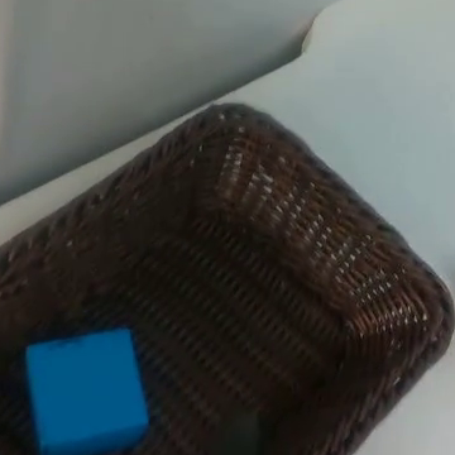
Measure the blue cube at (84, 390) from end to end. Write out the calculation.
Actual size ≈ 5.8 cm
Opposite edges: (75, 338), (96, 452)
Size in the image = √((96 − 75)² + (452 − 338)²) = 116 px
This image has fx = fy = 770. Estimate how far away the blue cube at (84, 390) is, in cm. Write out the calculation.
Depth = focal length × actual size / size in the image = 770 × 5.8 / 116 = 38.5 cm
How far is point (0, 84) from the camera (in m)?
0.42
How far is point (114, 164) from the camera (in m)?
0.50
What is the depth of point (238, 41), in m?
0.56
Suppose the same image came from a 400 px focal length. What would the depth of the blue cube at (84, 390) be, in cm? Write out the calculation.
Depth = focal length × actual size / size in the image = 400 × 5.8 / 116 = 20.0 cm
